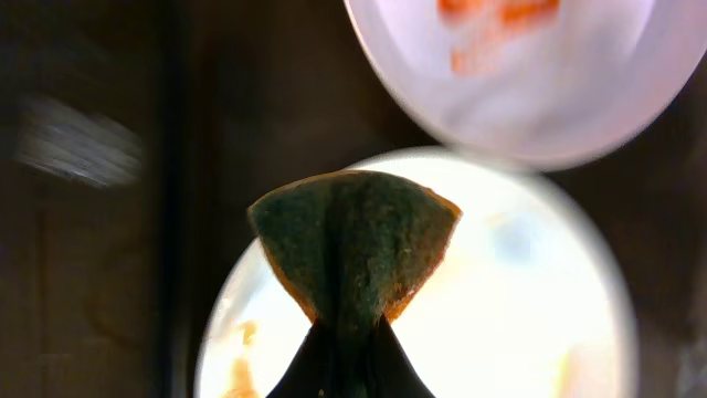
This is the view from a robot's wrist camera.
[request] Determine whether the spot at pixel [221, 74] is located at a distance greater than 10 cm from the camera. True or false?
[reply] true
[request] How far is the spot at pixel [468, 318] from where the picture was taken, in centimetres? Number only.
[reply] 17.4
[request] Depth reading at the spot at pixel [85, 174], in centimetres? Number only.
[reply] 14.5
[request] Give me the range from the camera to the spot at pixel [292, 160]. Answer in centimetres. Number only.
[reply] 16.3
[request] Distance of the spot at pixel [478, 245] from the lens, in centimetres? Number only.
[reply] 17.6
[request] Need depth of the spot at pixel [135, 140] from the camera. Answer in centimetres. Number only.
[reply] 14.9
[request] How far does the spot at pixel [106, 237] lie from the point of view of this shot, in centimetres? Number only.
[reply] 14.6
